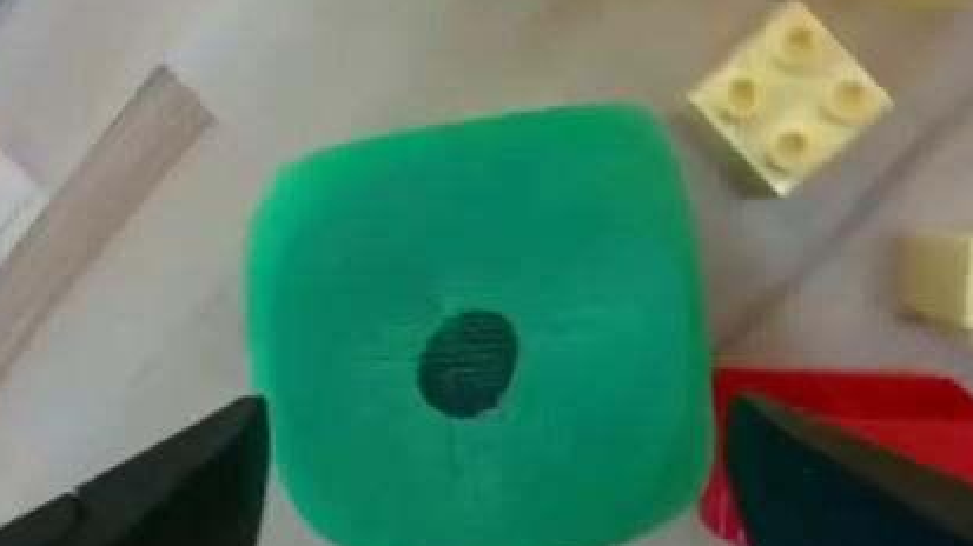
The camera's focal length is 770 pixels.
1. If a plate must go to the left of both the green die at (474, 342) and the red block at (948, 443) in the image, which one must it go beside, the green die at (474, 342) or the red block at (948, 443)?
The green die.
2. Sliding the red block at (948, 443) toward the green die at (474, 342)? Push it left or right, as the camera sees it?
Left.
